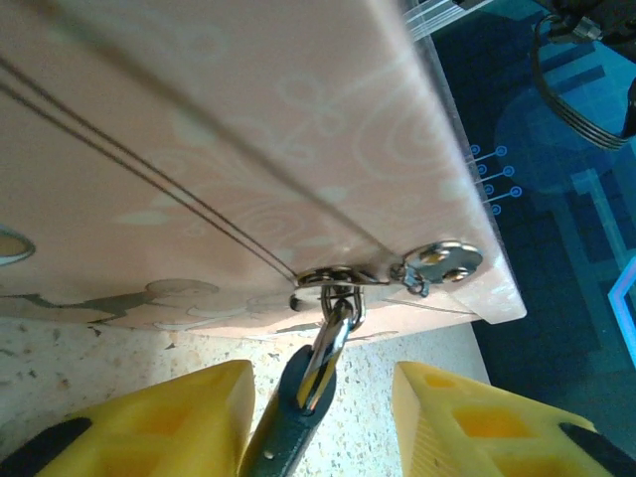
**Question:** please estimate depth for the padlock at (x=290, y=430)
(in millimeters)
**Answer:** Roughly 75mm.

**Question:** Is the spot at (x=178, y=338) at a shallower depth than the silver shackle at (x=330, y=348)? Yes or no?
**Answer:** No.

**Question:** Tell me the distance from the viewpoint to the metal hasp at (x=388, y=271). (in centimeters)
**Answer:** Roughly 8.0cm.

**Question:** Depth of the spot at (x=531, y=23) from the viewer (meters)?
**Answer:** Roughly 0.633m.

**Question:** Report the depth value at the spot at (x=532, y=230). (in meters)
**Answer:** Roughly 0.632m.

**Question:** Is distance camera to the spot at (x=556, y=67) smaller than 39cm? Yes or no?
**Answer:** No.

